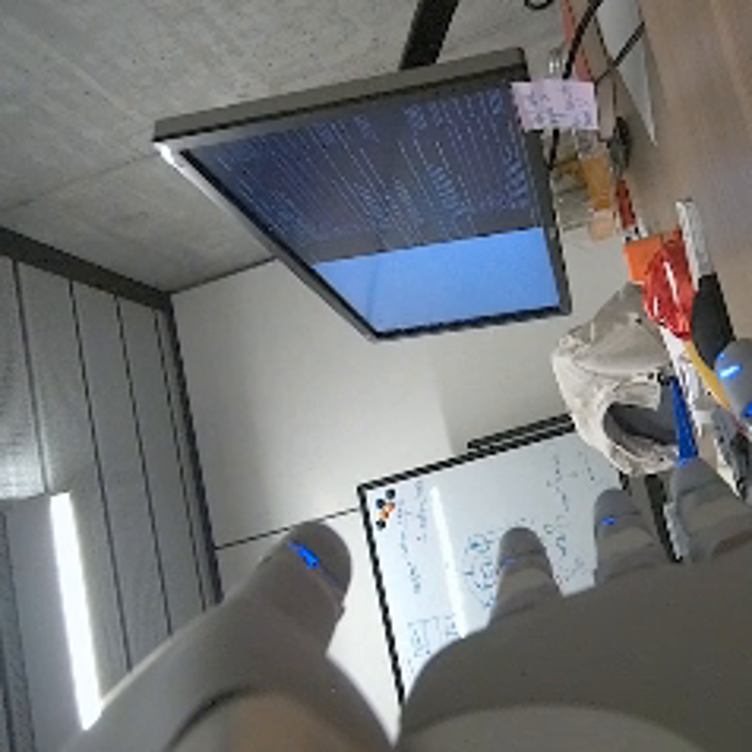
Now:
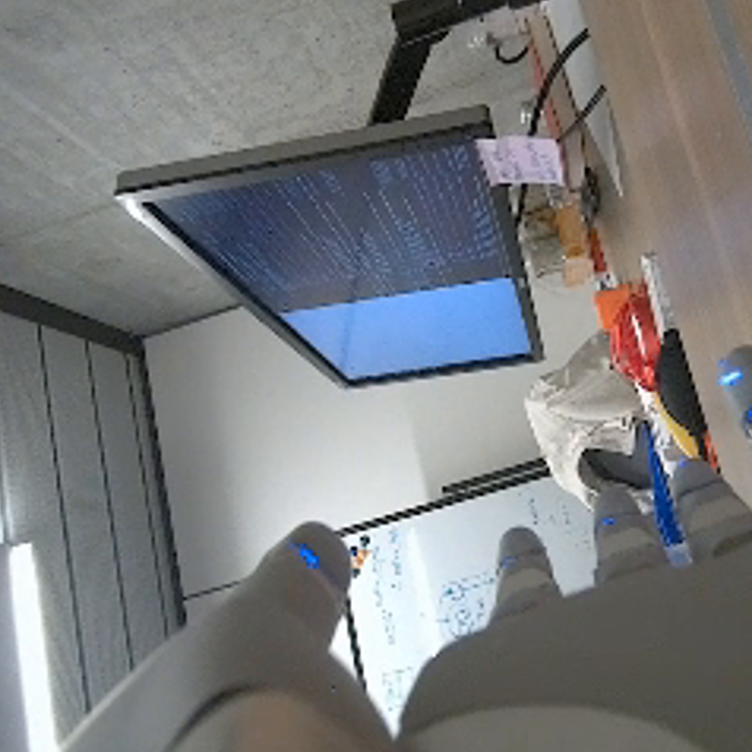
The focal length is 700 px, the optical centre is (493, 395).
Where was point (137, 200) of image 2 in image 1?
[174, 148]
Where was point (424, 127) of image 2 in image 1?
[460, 71]
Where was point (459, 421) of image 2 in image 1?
[486, 374]
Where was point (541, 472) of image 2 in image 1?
[566, 428]
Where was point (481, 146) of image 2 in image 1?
[516, 90]
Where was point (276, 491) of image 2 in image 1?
[304, 446]
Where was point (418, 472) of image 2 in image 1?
[443, 426]
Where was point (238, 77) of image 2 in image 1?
[263, 27]
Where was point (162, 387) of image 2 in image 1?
[191, 343]
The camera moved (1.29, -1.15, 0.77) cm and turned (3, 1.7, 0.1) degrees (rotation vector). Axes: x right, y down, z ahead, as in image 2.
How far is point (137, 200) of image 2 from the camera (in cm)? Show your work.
Same point in image 1: (174, 148)
Lens distortion: small, but non-square pixels can throw off triangulation
Depth by eye: about 68.1 cm
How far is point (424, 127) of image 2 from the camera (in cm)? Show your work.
Same point in image 1: (460, 71)
Lens distortion: small, but non-square pixels can throw off triangulation
Depth by eye: about 64.2 cm
